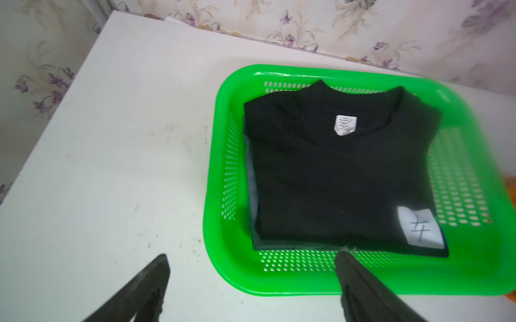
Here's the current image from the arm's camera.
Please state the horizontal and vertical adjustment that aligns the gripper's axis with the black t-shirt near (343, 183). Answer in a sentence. The alignment correction needed for the black t-shirt near (343, 183) in the end effector's frame is 5.1 inches right and 2.5 inches down.
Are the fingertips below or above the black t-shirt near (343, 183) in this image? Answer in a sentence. The fingertips appear below the black t-shirt near (343, 183) in the image.
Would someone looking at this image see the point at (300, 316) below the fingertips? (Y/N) Y.
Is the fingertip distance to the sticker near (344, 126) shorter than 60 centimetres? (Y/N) Y.
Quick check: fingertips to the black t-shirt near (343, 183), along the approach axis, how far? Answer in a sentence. For the fingertips to be even with the black t-shirt near (343, 183), the arm must advance 6.3 inches.
